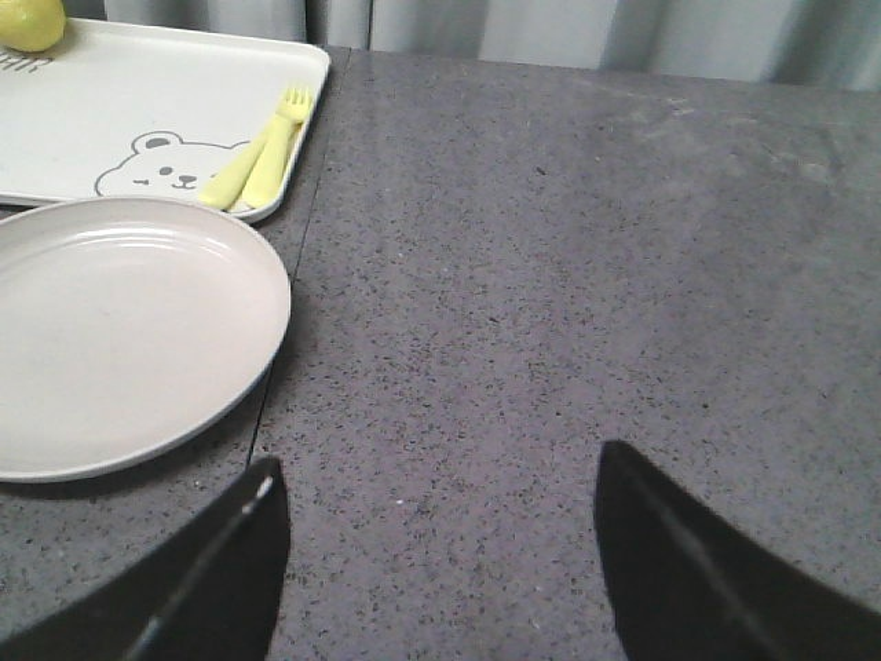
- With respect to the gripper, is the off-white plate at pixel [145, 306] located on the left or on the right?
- Left
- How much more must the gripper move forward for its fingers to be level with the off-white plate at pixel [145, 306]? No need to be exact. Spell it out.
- Twenty-seven centimetres
